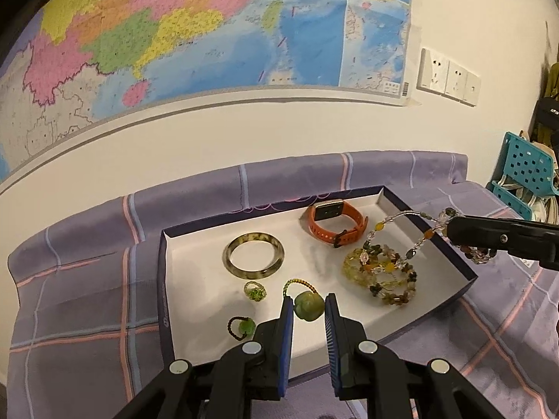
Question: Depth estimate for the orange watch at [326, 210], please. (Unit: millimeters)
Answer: 292

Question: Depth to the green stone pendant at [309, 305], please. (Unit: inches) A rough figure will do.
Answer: 5

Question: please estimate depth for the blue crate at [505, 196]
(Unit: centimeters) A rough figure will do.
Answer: 66

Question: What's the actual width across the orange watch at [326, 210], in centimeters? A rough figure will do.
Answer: 7

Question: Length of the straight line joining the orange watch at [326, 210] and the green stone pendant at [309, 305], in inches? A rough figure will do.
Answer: 7

